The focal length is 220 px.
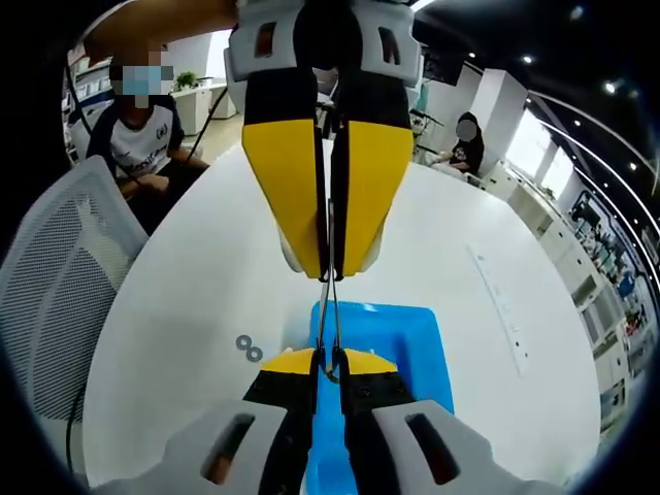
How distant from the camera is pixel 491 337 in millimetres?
249

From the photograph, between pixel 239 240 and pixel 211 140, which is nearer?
pixel 239 240

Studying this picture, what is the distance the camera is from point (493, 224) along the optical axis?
540 millimetres

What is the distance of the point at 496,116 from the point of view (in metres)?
2.543

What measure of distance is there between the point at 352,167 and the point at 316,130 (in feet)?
0.049

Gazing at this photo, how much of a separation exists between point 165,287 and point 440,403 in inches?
12.25

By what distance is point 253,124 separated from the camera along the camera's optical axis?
0.051m

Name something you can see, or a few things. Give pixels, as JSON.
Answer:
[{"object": "tweezers", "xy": [327, 310]}]

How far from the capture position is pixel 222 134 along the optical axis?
2.511 meters

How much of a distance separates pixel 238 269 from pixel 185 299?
7.6 centimetres

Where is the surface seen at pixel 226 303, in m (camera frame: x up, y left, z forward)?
(-0.056, 0.115, 0.211)

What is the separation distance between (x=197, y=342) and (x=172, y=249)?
14.2 centimetres

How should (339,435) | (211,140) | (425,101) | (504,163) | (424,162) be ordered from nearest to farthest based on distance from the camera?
(339,435) < (425,101) < (424,162) < (211,140) < (504,163)

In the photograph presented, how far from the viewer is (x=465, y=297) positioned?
0.973 ft

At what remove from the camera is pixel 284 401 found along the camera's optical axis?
0.060 metres

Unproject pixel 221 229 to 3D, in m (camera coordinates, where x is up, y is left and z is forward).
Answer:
(0.032, 0.161, 0.284)

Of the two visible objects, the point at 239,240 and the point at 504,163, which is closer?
the point at 239,240

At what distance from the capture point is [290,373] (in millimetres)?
78
